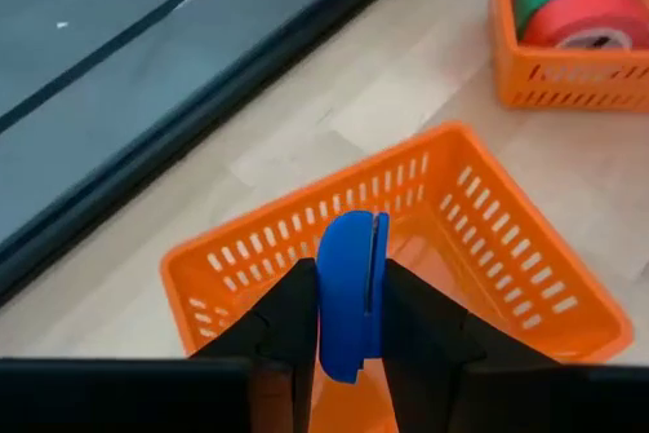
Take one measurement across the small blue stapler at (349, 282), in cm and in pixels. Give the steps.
Physical span ≈ 3.9 cm
Edge pixels: (344, 381), (354, 211)
Span in the image = √((354 − 344)² + (381 − 211)²) = 170 px
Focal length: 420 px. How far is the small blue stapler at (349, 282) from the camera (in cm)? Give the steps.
Distance from the camera = focal length × physical span ÷ span in the image = 420 × 3.9 ÷ 170 = 9.6 cm
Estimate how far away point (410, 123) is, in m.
0.27
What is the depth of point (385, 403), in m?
0.20
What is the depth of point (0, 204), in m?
1.11
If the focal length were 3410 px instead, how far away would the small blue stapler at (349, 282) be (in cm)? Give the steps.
Distance from the camera = focal length × physical span ÷ span in the image = 3410 × 3.9 ÷ 170 = 78.2 cm
